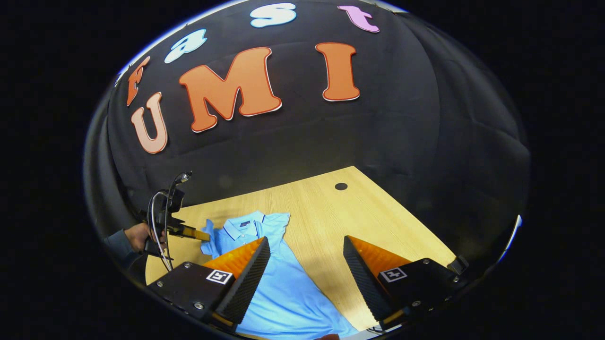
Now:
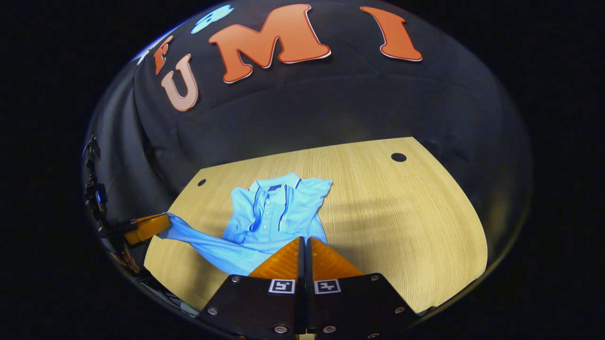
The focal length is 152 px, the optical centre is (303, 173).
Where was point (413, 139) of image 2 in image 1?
[354, 168]
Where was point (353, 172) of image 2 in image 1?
[306, 204]
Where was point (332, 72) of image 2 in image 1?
[282, 123]
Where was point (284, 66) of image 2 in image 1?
[244, 119]
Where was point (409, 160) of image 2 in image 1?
[350, 188]
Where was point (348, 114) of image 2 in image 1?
[296, 157]
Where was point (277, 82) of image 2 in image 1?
[237, 134]
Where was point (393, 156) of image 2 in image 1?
[336, 186]
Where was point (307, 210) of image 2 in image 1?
[275, 237]
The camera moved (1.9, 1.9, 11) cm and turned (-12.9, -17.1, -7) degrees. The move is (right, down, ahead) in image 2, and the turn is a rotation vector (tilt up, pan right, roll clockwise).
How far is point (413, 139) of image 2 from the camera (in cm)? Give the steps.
Match in image 1: (354, 168)
Lens distortion: too large to triangulate
Depth ≈ 48.3 cm
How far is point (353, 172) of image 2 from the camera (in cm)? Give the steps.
Match in image 1: (306, 204)
Lens distortion: small
With the camera's turn undone = (306, 204) rotated by (12.9, 17.1, 7) degrees = (351, 173)
Disparity in x = 351 - 353 = -2 px, too small to triangulate
Depth ≈ 42.3 cm
